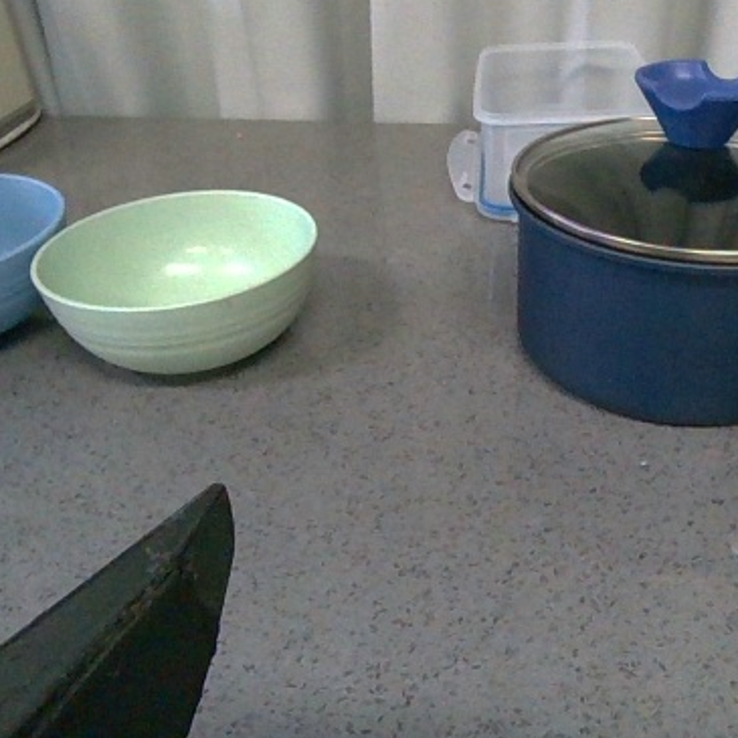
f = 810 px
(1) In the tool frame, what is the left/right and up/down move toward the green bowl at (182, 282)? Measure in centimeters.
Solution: Left: 17.7 centimeters; down: 13.3 centimeters
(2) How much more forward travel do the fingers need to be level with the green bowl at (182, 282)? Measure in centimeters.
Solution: About 32.5 centimeters
